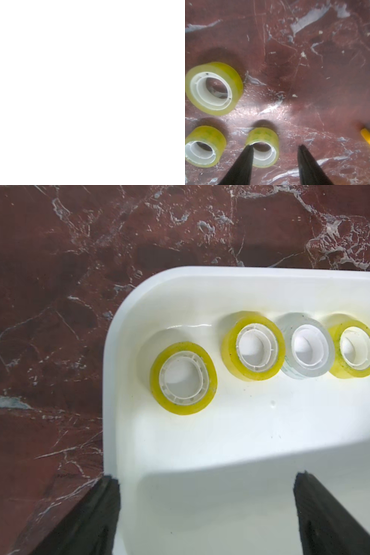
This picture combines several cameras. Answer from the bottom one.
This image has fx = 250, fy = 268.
the storage box at column 276, row 272 left or right of hand	Right
gripper approach offset of the storage box at column 276, row 272	98 millimeters
